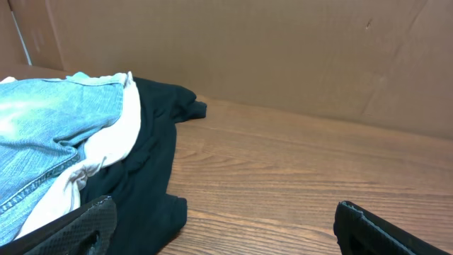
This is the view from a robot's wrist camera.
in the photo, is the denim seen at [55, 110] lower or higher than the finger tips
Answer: In the photo, the denim seen at [55, 110] appears higher than the finger tips.
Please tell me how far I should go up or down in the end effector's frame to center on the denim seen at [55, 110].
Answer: Move 54 millimeters down.
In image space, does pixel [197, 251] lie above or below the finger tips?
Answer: In the camera image, pixel [197, 251] is below the finger tips.
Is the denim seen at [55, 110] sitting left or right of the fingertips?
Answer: My answer: left.
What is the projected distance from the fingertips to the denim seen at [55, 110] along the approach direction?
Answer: That'd be 249 millimeters.
